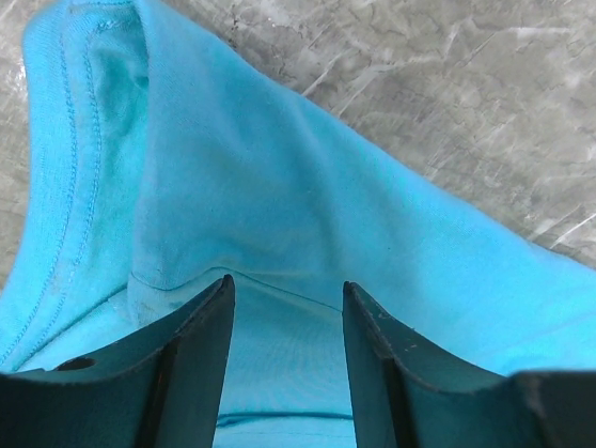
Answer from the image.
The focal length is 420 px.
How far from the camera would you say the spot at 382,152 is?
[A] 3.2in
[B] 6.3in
[B]
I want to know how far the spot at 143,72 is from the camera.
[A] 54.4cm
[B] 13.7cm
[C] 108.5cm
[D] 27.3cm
[B]
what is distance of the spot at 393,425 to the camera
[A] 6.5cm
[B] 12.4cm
[A]
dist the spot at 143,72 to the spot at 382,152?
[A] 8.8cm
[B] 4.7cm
[A]
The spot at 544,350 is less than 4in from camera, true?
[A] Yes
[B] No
[B]
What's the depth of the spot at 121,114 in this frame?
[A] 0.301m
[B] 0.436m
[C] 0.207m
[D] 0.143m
[D]
